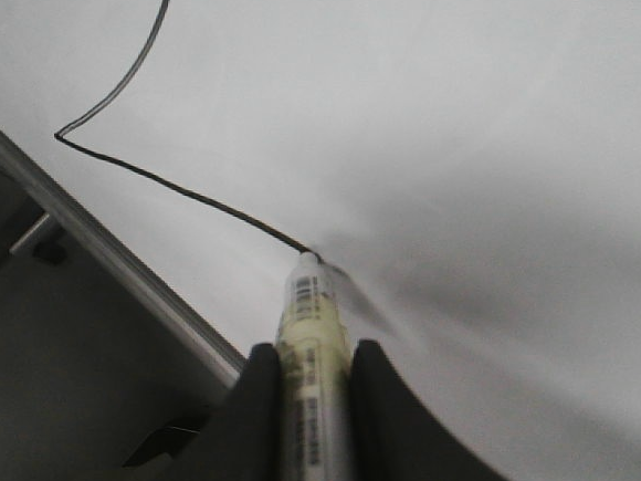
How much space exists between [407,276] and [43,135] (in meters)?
0.220

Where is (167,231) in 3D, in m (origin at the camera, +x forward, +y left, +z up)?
(0.260, 0.074, 0.004)

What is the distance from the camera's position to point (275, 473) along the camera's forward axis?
88mm

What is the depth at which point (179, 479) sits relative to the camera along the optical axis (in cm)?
6.9

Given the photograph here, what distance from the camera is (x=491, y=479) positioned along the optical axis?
6.8cm

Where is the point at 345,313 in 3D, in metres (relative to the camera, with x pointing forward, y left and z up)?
(0.214, -0.010, -0.029)

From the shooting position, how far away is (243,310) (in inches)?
9.61

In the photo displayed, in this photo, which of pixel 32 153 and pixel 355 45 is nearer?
pixel 355 45

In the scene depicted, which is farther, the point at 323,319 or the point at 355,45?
the point at 355,45

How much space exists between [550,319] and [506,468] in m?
0.063

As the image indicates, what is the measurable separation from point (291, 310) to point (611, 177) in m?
0.090

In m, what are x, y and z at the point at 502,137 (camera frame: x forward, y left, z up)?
(0.156, -0.052, 0.030)

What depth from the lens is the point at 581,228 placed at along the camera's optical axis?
152 mm

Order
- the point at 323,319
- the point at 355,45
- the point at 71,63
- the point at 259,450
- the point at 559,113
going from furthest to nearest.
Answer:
the point at 71,63 > the point at 355,45 > the point at 559,113 > the point at 323,319 > the point at 259,450

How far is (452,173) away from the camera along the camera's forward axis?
16.9 cm

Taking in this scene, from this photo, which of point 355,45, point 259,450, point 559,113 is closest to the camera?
point 259,450

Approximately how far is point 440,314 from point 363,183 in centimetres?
5.4

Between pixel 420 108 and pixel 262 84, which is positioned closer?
pixel 420 108

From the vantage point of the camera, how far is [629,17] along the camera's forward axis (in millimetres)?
128

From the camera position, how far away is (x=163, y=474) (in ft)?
0.231

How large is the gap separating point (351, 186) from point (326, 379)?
0.340ft

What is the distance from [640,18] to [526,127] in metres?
0.036

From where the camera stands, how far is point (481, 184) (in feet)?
0.543
